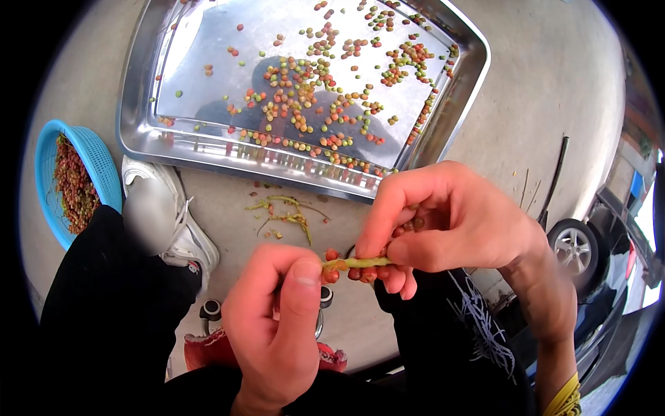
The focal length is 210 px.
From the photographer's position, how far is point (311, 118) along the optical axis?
0.893 ft

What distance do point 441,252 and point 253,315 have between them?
0.326ft

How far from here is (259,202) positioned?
0.326m

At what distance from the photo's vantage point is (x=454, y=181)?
0.362 ft

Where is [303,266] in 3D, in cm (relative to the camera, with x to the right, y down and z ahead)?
(-2.1, 2.8, 10.5)

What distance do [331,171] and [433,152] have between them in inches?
6.94

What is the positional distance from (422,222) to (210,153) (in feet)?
0.959

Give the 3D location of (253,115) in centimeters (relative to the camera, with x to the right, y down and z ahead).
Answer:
(-12.2, -12.9, 24.3)

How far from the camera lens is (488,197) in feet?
0.341

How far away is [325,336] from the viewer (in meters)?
0.758

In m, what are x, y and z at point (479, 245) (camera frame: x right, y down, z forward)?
(0.069, 0.017, 0.092)

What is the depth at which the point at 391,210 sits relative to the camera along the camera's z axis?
0.112 meters

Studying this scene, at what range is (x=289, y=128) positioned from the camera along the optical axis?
27.1cm

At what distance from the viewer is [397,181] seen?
113 mm

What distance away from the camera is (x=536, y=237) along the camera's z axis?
107mm
